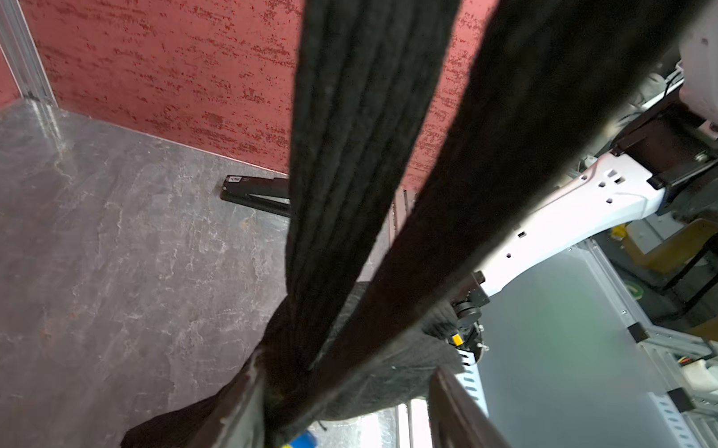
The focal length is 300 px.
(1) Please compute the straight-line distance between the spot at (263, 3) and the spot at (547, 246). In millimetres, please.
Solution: Around 518 millimetres
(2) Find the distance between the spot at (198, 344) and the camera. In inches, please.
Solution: Around 14.1 inches
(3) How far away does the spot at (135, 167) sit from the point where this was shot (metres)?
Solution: Around 0.493 metres
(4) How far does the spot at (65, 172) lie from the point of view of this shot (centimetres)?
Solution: Around 44.3 centimetres
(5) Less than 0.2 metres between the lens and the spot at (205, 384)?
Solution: No
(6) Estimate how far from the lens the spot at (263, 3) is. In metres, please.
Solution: Around 0.460 metres
